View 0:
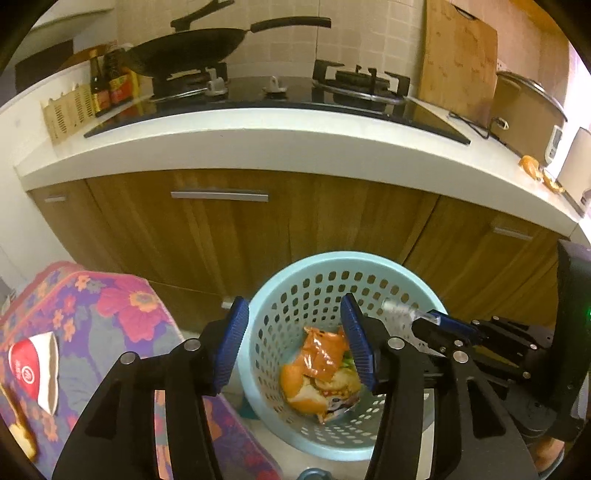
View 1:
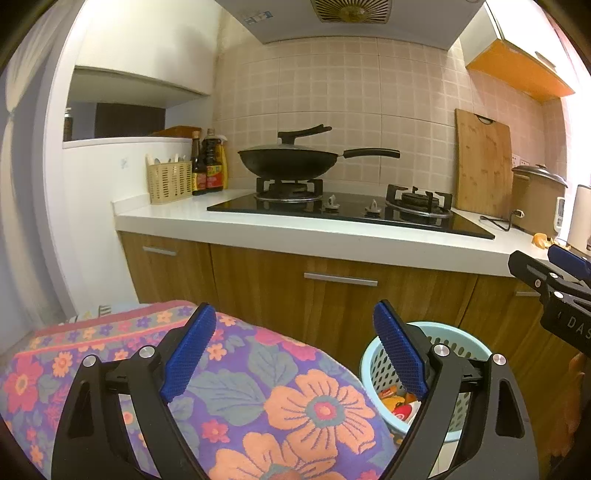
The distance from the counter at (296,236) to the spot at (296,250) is 28mm.
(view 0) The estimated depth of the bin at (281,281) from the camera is 293mm.
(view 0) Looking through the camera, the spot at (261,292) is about 278mm away.
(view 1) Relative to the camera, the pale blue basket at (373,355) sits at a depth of 339mm.
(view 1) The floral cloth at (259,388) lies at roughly 215mm from the camera.
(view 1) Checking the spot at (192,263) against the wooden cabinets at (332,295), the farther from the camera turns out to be the spot at (192,263).
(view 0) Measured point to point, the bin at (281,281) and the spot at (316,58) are 717mm apart.
